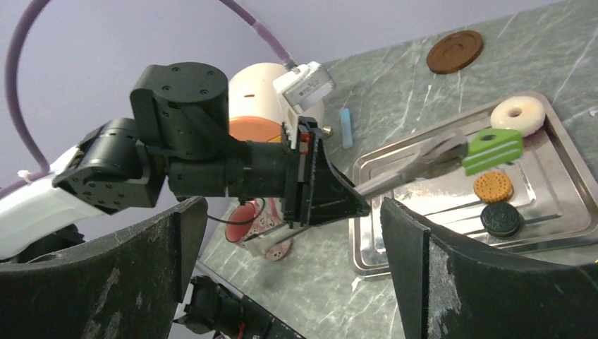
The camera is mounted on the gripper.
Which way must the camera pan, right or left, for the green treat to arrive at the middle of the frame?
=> right
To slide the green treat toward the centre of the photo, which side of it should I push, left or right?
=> right
